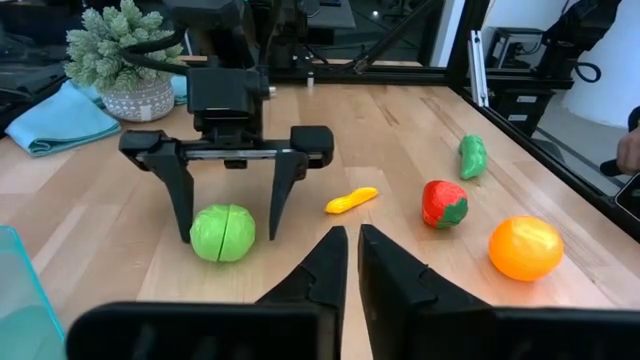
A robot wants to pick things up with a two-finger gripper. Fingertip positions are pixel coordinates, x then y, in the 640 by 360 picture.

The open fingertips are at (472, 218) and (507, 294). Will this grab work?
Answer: No

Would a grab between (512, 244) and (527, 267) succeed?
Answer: No

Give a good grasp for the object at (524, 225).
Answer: [[478, 232], [567, 281]]

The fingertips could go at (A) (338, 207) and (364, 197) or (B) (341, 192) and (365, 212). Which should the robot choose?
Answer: B

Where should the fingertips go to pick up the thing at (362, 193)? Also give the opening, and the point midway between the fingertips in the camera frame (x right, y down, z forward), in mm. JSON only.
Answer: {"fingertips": [[341, 194], [363, 211]], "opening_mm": 34, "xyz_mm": [31, 21, 345]}

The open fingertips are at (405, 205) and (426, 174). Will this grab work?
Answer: No

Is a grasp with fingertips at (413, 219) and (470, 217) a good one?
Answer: Yes

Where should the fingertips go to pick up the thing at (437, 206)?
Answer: [[410, 202], [472, 226]]

